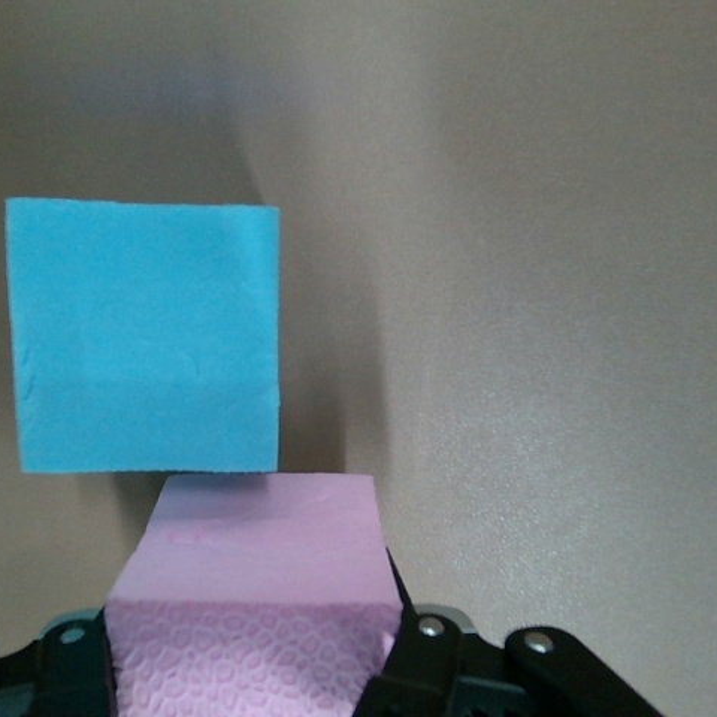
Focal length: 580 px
**Between the blue matte foam cube seen at (x=144, y=305) and the image centre, which has the larger pixel x-coordinate, the centre or the object?
[A] the object
[B] the centre**
B

**To avoid crossing, the arm entering from the image's right edge should take which object, the blue matte foam cube seen at (x=144, y=305) or the pale pink block seen at (x=253, y=604)?
[A] the pale pink block
[B] the blue matte foam cube**
A

**If a loop walks image rows from top to bottom, which of the blue matte foam cube seen at (x=144, y=305) or the pale pink block seen at (x=253, y=604) does it hit first?
[A] the blue matte foam cube
[B] the pale pink block**
A

